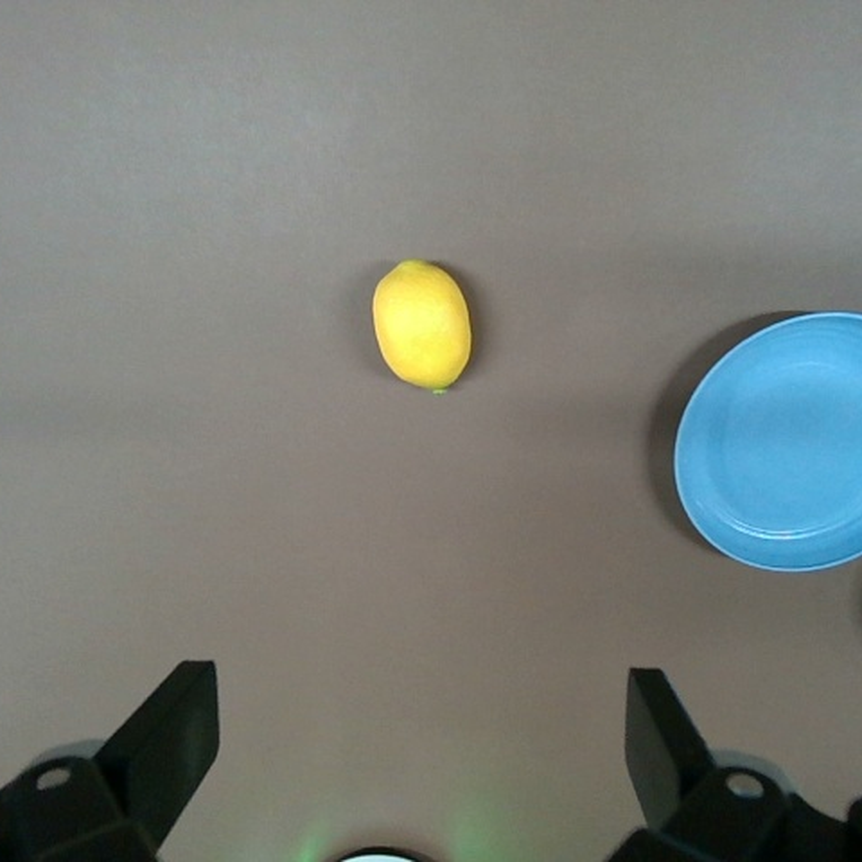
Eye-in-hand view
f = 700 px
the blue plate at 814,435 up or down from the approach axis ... up
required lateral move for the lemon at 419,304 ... left
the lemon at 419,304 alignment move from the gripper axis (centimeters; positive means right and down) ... (-2.0, -12.2)
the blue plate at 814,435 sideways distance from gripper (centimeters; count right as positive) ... +26.9
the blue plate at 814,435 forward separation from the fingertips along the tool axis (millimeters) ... 357
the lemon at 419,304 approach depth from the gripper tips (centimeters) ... 28.6
